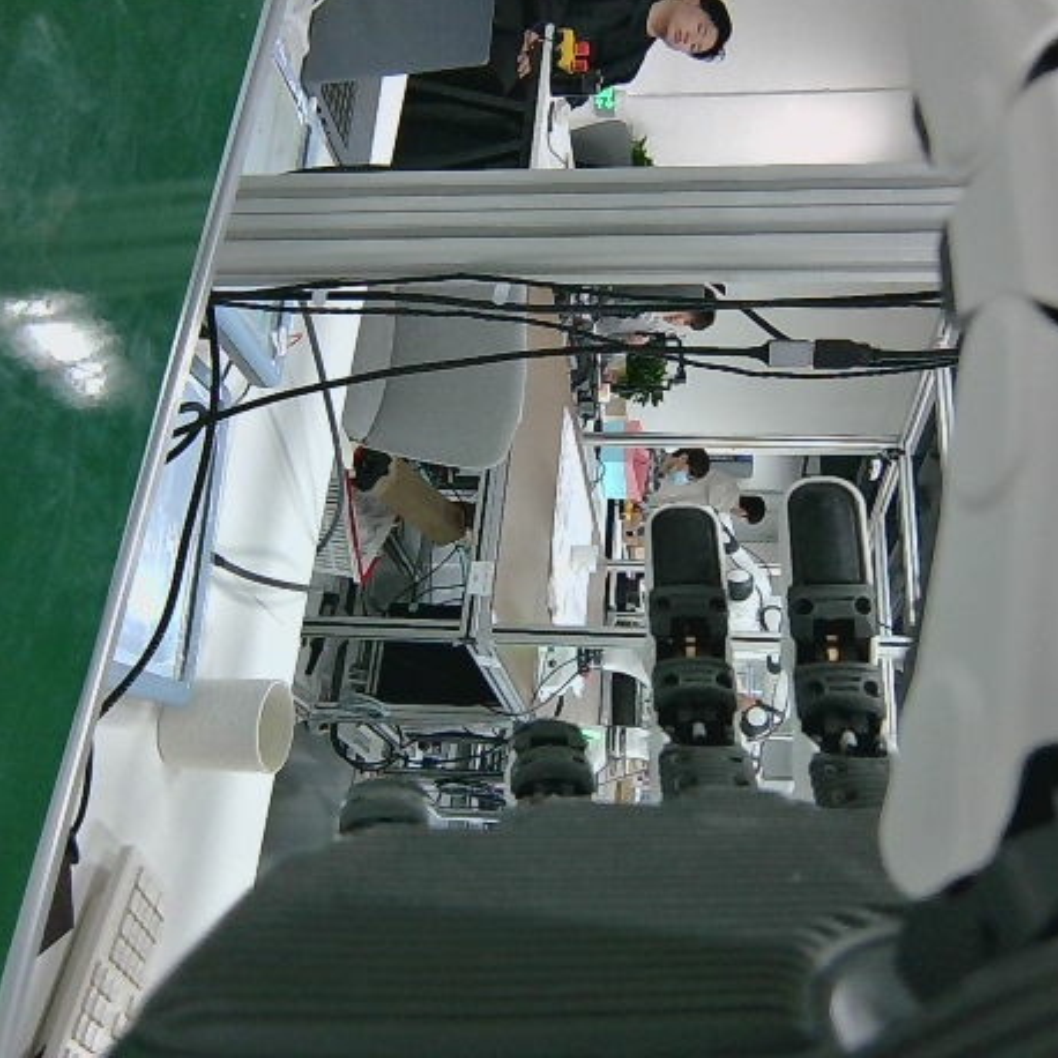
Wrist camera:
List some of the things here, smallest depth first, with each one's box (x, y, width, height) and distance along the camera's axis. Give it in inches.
white keyboard: [42, 845, 122, 213]; 31.4 in
computer monitor: [215, 305, 83, 83]; 35.1 in
white paper roll: [157, 679, 139, 95]; 36.6 in

